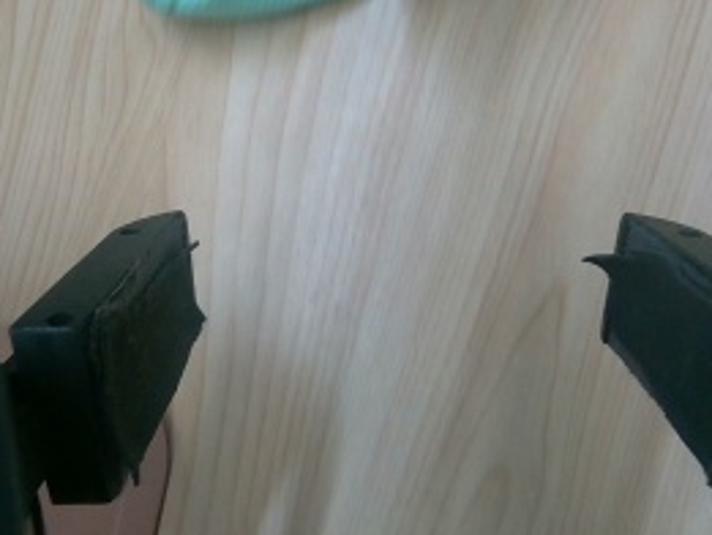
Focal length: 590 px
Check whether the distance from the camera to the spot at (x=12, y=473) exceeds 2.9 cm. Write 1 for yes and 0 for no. 1
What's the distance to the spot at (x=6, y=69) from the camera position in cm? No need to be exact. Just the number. 23
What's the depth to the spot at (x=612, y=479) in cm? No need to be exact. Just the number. 15
